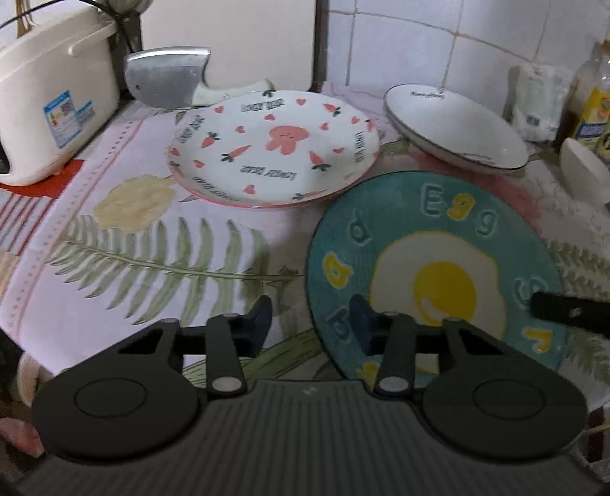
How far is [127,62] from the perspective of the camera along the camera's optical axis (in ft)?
1.028

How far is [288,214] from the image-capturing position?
230mm

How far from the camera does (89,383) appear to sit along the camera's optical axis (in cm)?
4.9

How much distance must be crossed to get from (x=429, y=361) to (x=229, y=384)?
0.134 metres

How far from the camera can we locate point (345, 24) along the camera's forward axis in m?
0.315

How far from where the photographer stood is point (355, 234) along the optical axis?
0.198m

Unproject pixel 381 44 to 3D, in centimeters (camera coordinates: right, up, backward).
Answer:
(10.3, 27.6, -33.3)

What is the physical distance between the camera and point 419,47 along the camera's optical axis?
1.062ft

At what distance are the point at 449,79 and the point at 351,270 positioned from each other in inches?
14.35

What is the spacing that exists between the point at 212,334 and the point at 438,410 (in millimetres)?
71

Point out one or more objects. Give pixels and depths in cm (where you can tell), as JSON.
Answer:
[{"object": "pink bunny plate", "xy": [275, 149], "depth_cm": 27.6}, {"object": "cleaver", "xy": [167, 76], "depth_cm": 32.8}, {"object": "white deep plate", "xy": [453, 126], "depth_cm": 34.4}, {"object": "rice cooker", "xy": [50, 102]}, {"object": "teal plate", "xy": [431, 244], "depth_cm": 21.4}]

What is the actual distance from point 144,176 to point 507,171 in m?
0.382

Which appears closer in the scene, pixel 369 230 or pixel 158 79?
pixel 369 230

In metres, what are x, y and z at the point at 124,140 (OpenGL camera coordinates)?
(-0.238, 0.125, -0.297)

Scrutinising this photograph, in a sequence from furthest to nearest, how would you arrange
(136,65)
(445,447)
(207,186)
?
(136,65), (207,186), (445,447)

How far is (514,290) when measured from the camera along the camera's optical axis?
0.177 metres

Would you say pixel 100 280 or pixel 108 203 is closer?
pixel 100 280

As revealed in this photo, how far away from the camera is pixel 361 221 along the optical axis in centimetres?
20.3
